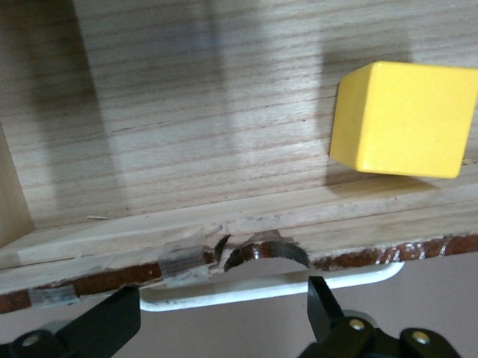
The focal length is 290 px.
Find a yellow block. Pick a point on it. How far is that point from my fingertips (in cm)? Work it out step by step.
Where the fingertips would meet: at (223, 291), depth ≈ 16.4 cm
Yellow block: at (404, 115), depth ≈ 13.0 cm
Ahead = object depth - fingertip depth = 13.0 - 16.4 = -3.4 cm
Right of the fingertips ≈ 8.4 cm
Down from the fingertips ≈ -9.3 cm
Distance = √(ahead² + right² + down²) = √((-3.4)² + 8.4² + (-9.3)²) = 13.0 cm
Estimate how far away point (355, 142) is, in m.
0.139
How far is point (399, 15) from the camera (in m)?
0.166
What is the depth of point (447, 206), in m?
0.143
